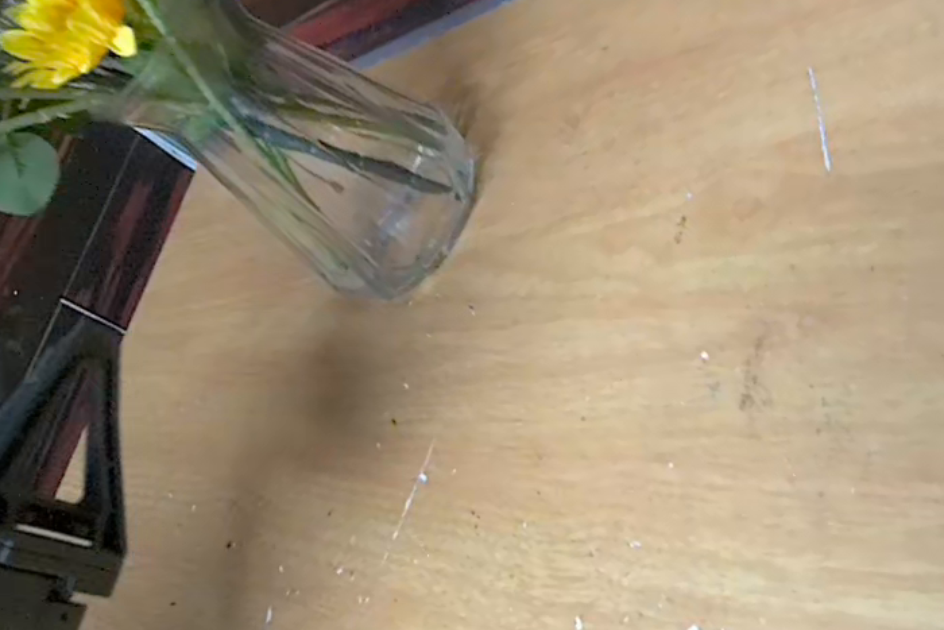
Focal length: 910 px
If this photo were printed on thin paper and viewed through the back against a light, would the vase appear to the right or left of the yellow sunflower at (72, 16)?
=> left
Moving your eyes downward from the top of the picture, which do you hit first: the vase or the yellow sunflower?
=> the yellow sunflower
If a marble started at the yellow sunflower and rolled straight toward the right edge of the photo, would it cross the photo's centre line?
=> yes
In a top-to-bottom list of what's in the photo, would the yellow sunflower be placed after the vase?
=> no
